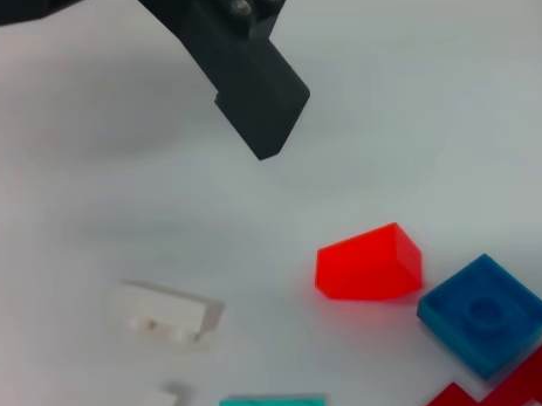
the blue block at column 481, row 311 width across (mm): 33
